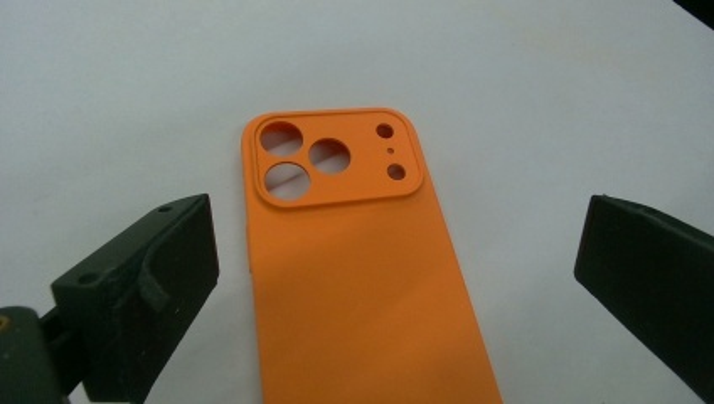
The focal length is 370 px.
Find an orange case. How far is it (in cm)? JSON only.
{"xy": [371, 335], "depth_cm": 12.3}
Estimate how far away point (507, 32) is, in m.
0.224
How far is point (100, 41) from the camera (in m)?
0.171
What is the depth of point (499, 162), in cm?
17.7
